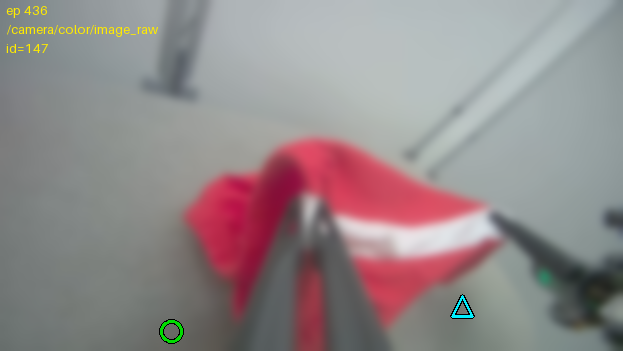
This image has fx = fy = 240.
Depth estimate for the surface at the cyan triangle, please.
0.314 m
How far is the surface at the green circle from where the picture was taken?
0.142 m
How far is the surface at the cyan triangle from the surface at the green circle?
0.344 m
